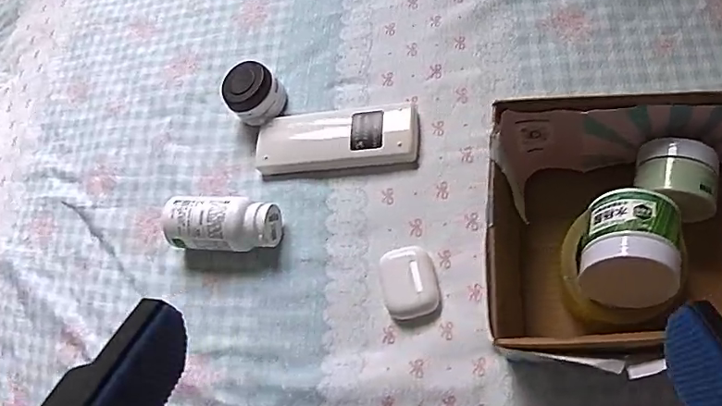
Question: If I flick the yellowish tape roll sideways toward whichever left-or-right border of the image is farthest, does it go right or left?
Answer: left

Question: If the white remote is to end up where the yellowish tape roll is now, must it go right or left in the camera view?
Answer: right

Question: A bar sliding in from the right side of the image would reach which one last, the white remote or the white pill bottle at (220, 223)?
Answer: the white pill bottle

